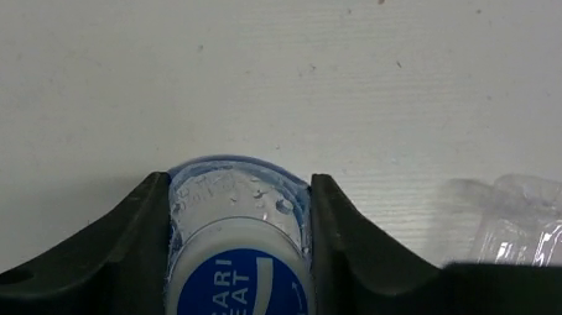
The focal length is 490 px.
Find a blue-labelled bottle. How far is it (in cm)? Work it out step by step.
Location: (239, 277)
Edge pixels: (168, 273), (311, 273)
Size in the image = 311 − 168 = 143 px
Actual size ≈ 3.3 cm
Depth = focal length × actual size ÷ size in the image = 490 × 3.3 ÷ 143 = 11.3 cm
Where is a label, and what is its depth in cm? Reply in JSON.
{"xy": [242, 304], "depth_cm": 10.8}
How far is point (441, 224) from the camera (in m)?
0.304
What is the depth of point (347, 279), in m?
0.082
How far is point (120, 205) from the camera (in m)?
0.116
